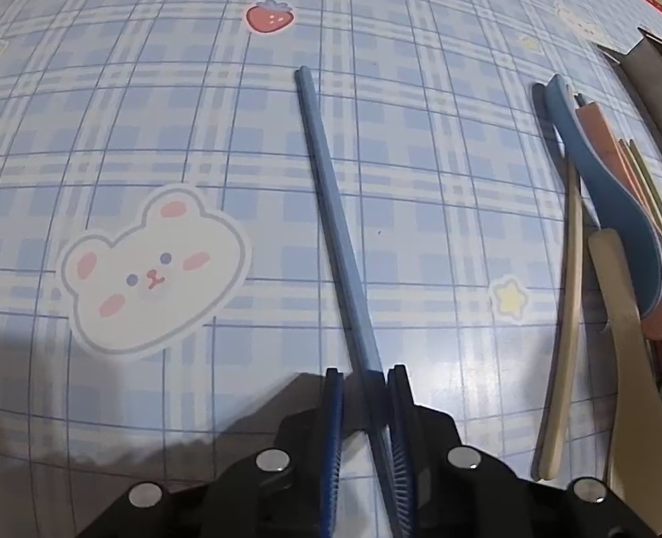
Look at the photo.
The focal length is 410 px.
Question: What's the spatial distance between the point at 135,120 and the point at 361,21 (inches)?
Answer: around 5.1 inches

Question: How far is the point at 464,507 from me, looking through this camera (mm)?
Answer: around 65 millimeters

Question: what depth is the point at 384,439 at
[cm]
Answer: around 12.5 centimeters

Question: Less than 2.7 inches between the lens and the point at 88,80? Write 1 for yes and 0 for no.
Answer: 0

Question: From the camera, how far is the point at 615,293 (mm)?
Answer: around 150 millimeters

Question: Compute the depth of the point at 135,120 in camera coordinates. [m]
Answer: around 0.148 meters

